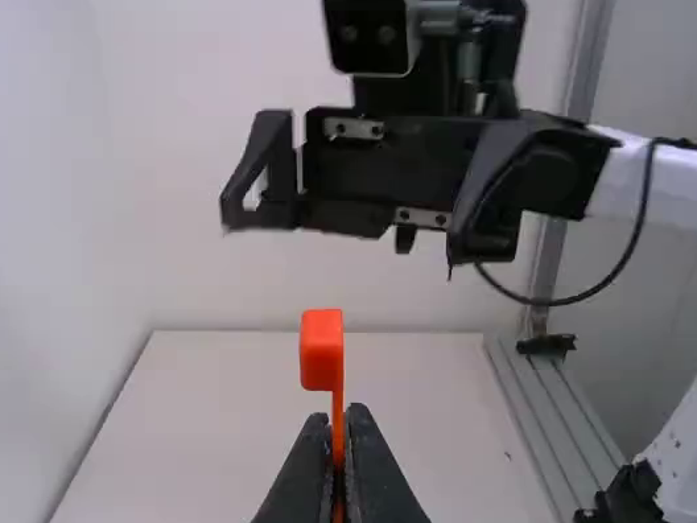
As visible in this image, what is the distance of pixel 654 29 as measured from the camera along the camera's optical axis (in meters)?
0.817

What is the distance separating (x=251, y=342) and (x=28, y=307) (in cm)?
45.5

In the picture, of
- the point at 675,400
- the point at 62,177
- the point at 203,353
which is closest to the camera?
the point at 62,177

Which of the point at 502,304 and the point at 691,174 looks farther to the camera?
the point at 502,304

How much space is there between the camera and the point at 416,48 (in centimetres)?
24.2

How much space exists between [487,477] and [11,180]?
0.752 m

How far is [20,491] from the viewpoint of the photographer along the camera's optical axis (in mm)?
636

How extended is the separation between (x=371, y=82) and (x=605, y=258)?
0.894 meters

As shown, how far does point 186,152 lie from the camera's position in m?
0.906

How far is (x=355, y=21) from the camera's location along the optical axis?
0.233 meters

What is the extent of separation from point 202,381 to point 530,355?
0.601m

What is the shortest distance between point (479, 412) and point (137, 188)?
0.723m

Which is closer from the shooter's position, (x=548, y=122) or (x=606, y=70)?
(x=548, y=122)

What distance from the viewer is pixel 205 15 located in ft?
2.636

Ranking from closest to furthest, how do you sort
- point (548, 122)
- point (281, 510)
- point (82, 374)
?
point (281, 510) < point (548, 122) < point (82, 374)

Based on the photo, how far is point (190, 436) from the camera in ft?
2.659

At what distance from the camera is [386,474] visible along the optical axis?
0.226ft

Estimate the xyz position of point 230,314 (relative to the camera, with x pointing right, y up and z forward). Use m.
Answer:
(-0.246, -0.111, 1.068)

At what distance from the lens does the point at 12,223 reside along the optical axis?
0.619 m

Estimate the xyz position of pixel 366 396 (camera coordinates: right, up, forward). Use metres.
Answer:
(0.030, -0.234, 0.900)

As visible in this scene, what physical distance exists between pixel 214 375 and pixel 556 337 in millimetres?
633

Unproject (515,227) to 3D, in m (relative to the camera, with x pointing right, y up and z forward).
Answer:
(0.078, 0.016, 0.242)

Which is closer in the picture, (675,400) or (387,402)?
(387,402)
